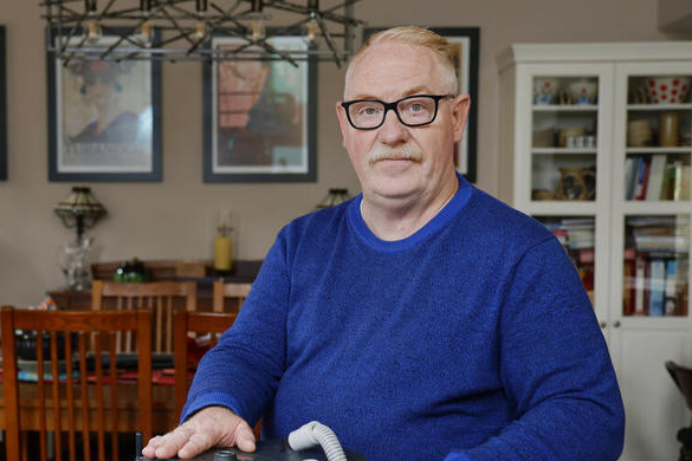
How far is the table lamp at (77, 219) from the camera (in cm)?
425.8
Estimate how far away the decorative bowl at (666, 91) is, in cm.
384.2
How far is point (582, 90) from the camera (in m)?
3.865
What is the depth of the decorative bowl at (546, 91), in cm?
390.0
